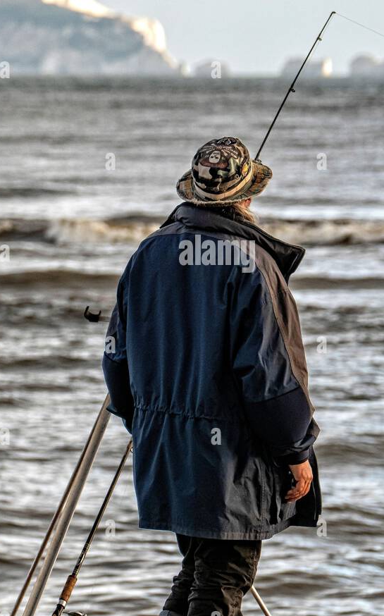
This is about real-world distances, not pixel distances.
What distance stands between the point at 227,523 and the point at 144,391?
0.49 m

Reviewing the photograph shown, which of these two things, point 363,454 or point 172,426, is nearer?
point 172,426

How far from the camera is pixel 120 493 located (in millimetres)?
14054

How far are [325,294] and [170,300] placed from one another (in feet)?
69.1

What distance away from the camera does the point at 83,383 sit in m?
18.7

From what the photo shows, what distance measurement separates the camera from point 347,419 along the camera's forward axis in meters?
16.3

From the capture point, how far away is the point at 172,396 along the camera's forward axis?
22.5 feet

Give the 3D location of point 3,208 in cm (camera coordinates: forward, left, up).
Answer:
(4721, 364, 191)

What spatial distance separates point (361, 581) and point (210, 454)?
4.67 metres

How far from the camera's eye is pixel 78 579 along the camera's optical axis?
37.4 feet

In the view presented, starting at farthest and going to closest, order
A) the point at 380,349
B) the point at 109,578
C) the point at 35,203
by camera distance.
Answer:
the point at 35,203 → the point at 380,349 → the point at 109,578

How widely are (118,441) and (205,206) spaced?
881 centimetres

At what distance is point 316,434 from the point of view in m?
6.82

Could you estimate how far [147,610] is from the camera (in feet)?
35.0

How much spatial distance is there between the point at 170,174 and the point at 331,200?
12318mm

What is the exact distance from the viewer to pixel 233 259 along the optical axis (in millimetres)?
6596

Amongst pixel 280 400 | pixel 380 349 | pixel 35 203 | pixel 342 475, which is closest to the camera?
pixel 280 400

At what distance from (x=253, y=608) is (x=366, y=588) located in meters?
0.52

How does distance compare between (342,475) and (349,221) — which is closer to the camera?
(342,475)

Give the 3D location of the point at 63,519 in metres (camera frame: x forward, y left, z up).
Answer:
(7.45, 0.39, -0.64)

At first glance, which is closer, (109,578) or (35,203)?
(109,578)

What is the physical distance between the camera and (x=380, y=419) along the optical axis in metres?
16.3

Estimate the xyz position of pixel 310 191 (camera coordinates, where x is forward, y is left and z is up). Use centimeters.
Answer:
(5249, -254, 250)
